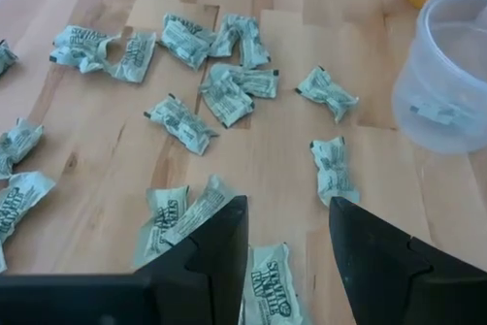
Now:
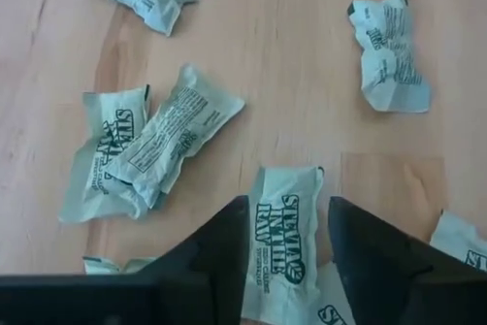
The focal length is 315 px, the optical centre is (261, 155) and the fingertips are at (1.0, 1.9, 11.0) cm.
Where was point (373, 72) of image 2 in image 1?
[324, 183]
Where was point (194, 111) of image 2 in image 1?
[217, 202]
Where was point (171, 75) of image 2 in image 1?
[202, 180]
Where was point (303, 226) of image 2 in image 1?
[283, 279]
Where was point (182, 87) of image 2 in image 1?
[210, 188]
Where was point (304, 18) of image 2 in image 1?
[283, 149]
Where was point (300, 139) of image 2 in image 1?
[279, 223]
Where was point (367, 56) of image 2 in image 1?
[321, 173]
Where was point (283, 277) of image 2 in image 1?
[279, 315]
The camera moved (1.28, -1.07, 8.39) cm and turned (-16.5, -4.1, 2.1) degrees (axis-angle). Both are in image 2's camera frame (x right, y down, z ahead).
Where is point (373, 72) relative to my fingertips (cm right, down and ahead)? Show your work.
In image 1: (324, 183)
Lens distortion: small
Without the rotation = (324, 183) rotated by (16.5, 4.1, -2.1) degrees = (349, 88)
Shift in x = 349 - 373 = -24 px
Pixels from centre = 349 - 261 = 88 px
Depth = (focal length · move right - pixels from centre · move ahead) / shift = (315 · 1.28 - 88 · 8.39) / (-24) = (403.2 - 738.32) / (-24) = -335.12 / (-24) = 14.0 cm
Right of the camera = (x - centre x) · depth / focal length = (373 - 261) · 14.0 / 315 = 5.0 cm
Down from the camera = (y - centre y) · depth / focal length = (72 - 155) · 14.0 / 315 = -3.7 cm
Offset = (right, down, depth) - fingertips = (5.0, -3.7, 14.0) - (1.0, 1.9, 11.0) = (4.0, -5.6, 3.0) cm
Is that point where the fingertips would close? no
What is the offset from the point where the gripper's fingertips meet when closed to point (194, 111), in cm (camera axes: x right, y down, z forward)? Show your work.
In image 1: (217, 202)
Lens distortion: small
Without the rotation = (217, 202) rotated by (16.5, 4.1, -2.1) degrees = (240, 112)
Shift in x = 240 - 194 = 46 px
Pixels from centre = 240 - 261 = -21 px
Depth = (focal length · move right - pixels from centre · move ahead) / shift = (315 · 1.28 - (-21) · 8.39) / 46 = (403.2 - (-176.19)) / 46 = 579.39 / 46 = 12.6 cm
Right of the camera = (x - centre x) · depth / focal length = (194 - 261) · 12.6 / 315 = -2.7 cm
Down from the camera = (y - centre y) · depth / focal length = (111 - 155) · 12.6 / 315 = -1.8 cm
Offset = (right, down, depth) - fingertips = (-2.7, -1.8, 12.6) - (1.0, 1.9, 11.0) = (-3.7, -3.7, 1.6) cm
Is that point where the fingertips would close? no
